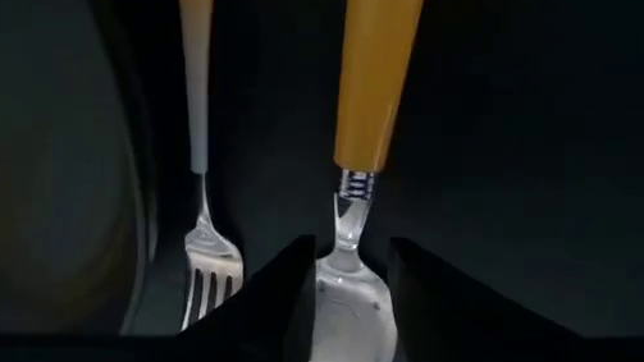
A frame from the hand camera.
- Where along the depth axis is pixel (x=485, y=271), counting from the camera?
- 5.1 in
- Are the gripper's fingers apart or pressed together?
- Apart, so it's open
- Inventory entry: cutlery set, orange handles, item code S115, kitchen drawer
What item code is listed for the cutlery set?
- The item code listed is S115.
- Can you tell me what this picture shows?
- A gripper's dark fingers are over a spoon-like utensil with an orange handle, beside a fork on a dark surface, with a rounded object at the left edge.
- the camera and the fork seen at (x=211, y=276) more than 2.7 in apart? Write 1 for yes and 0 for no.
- 1
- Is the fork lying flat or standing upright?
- Lying flat
